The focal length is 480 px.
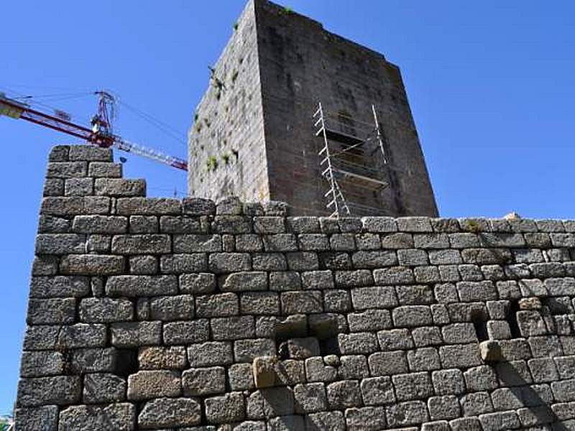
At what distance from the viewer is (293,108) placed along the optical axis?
10.5 meters

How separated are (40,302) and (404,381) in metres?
3.35

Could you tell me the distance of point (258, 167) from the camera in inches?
376

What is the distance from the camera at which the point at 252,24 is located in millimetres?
11094

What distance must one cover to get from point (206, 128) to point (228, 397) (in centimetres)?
967

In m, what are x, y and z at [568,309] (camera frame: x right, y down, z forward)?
(3.18, 1.06, 5.43)

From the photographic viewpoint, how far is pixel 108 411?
12.5 ft

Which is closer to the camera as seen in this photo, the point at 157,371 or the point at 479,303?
the point at 157,371

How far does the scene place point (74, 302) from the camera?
4.12 meters

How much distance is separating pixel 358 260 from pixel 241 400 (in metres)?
1.87

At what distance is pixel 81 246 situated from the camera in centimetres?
438

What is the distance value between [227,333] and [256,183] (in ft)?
17.9

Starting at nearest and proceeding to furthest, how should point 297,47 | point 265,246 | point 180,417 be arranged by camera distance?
1. point 180,417
2. point 265,246
3. point 297,47

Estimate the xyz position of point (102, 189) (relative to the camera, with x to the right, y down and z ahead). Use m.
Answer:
(-1.82, -0.25, 4.70)

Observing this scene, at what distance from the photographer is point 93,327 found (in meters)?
4.07

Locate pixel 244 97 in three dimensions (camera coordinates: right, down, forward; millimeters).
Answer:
(-961, -2658, 10758)

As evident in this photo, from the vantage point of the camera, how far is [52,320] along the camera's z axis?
402cm

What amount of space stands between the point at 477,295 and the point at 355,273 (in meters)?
1.41

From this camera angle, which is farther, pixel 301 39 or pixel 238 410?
pixel 301 39

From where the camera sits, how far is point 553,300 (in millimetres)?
5445

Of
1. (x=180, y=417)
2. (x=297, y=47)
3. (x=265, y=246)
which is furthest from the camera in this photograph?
(x=297, y=47)

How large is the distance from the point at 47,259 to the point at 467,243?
4.41 metres

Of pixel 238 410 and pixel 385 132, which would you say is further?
pixel 385 132
